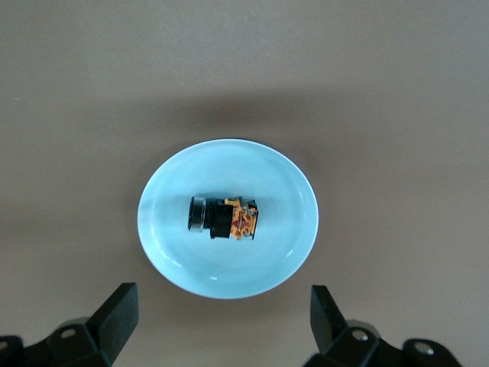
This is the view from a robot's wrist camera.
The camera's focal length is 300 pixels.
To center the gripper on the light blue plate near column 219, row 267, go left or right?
That's left.
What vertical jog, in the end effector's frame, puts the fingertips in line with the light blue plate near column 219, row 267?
Move 0.057 m down.
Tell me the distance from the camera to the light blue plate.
About 0.343 m from the camera.
